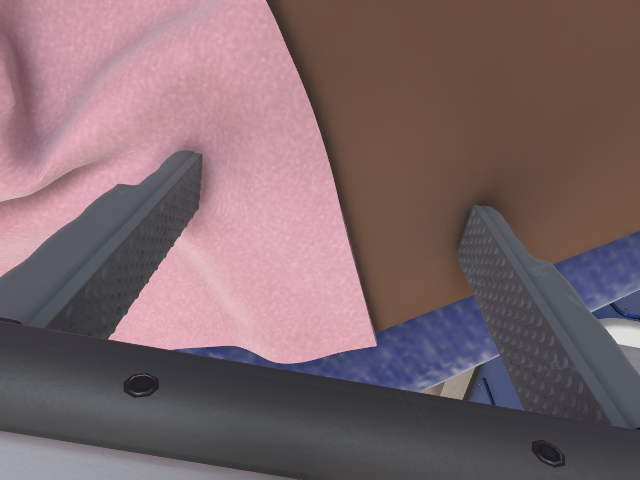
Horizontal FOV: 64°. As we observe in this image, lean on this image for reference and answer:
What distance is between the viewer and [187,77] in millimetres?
183

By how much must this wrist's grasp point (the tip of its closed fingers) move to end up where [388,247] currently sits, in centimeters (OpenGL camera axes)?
(2.4, -1.7, -1.0)

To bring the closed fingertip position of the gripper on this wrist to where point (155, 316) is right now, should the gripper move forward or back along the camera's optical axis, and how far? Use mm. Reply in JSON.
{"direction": "forward", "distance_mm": 59}

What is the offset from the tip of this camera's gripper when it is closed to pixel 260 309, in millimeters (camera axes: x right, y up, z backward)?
(-32, -45, -21)

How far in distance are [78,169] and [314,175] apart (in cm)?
9.7

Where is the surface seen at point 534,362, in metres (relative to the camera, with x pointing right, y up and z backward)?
(0.056, -0.032, -0.133)

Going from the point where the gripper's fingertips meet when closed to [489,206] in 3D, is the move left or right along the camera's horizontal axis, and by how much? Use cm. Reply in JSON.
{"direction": "right", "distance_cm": 6.3}

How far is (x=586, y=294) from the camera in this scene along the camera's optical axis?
0.255 m

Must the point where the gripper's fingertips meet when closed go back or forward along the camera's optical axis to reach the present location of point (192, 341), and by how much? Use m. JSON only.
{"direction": "forward", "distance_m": 0.061}

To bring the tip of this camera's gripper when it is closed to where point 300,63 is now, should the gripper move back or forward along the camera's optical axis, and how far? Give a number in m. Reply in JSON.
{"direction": "back", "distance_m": 0.020}

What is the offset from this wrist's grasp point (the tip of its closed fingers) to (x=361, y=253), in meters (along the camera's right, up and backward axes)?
(0.012, -0.020, -0.012)

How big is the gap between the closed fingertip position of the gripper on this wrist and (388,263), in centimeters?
3.6

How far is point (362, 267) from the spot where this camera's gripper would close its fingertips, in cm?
3.2

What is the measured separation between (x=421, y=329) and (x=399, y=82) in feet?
0.441

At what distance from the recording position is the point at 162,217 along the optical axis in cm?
15.7

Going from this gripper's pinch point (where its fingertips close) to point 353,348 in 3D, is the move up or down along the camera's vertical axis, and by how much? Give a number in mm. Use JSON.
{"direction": "down", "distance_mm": 64}

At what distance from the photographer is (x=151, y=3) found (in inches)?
7.90

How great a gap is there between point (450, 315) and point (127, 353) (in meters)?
0.212

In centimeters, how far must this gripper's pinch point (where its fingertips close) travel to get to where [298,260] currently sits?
2.8

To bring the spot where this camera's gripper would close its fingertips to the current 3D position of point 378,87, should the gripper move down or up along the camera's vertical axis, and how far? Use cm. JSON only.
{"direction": "up", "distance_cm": 4.3}
